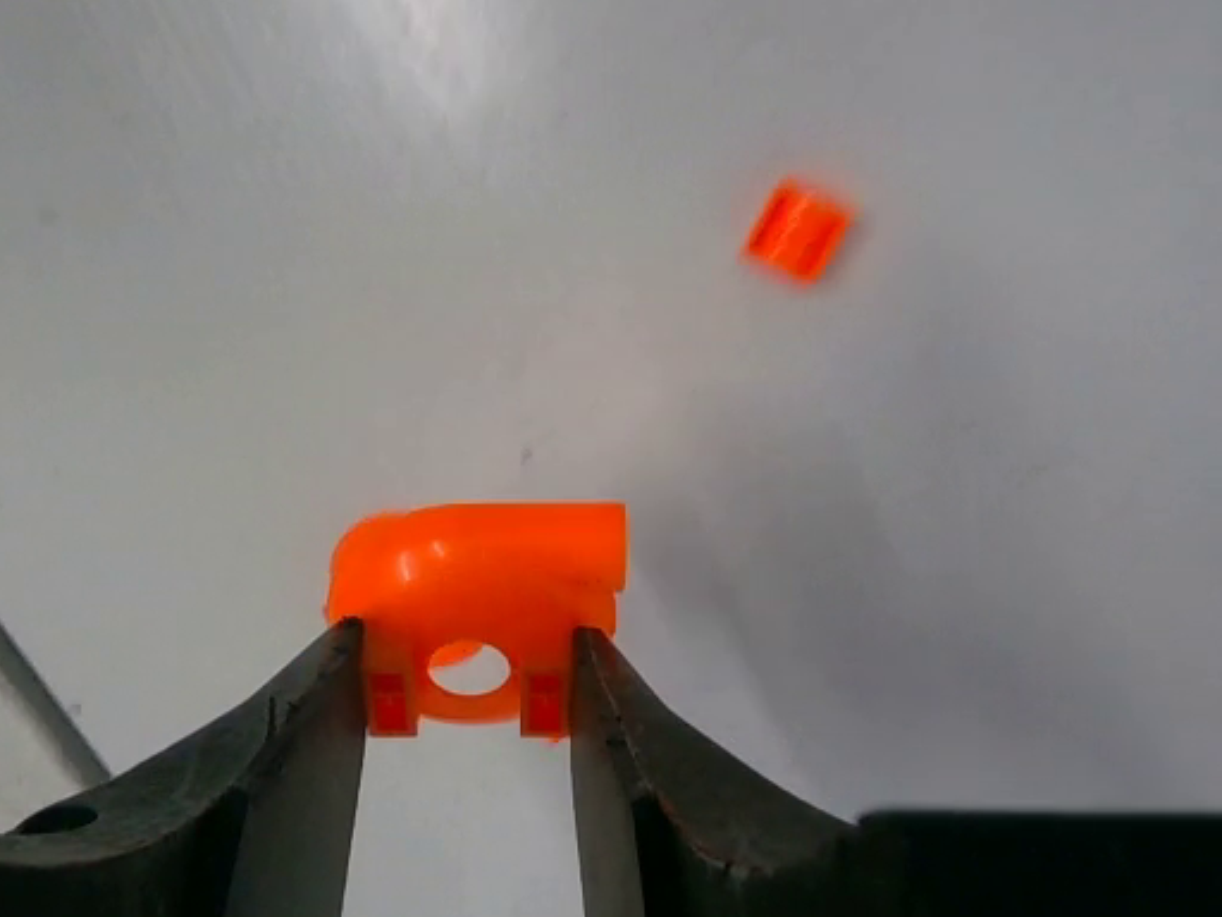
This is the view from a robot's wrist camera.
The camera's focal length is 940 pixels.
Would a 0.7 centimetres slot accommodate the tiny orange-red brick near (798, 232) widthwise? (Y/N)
N

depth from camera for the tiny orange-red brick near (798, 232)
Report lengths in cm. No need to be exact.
I'd estimate 18 centimetres.

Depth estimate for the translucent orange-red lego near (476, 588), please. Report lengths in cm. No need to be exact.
About 14 centimetres from the camera.

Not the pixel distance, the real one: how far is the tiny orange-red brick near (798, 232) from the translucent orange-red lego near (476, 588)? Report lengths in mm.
Approximately 101 millimetres.

